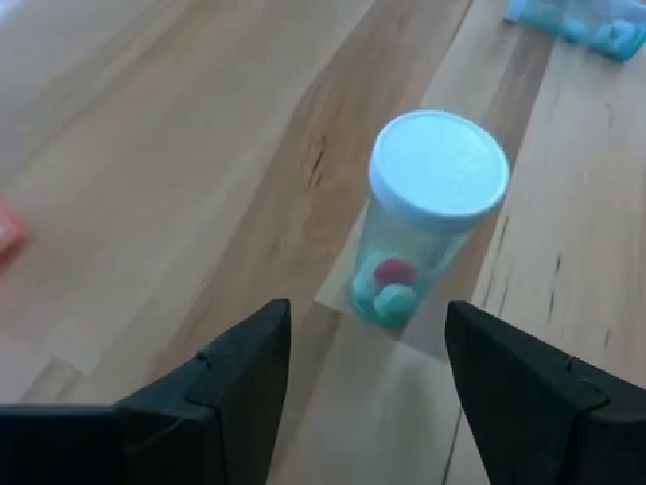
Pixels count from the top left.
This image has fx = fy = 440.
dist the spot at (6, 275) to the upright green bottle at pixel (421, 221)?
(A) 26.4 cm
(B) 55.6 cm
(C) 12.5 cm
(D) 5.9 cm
C
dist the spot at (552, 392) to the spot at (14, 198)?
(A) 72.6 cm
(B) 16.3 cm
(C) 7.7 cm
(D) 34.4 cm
B
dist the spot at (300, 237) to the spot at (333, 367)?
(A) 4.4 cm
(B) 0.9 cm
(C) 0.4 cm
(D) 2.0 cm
A
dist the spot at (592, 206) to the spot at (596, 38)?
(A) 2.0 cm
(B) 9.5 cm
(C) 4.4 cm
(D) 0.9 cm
B
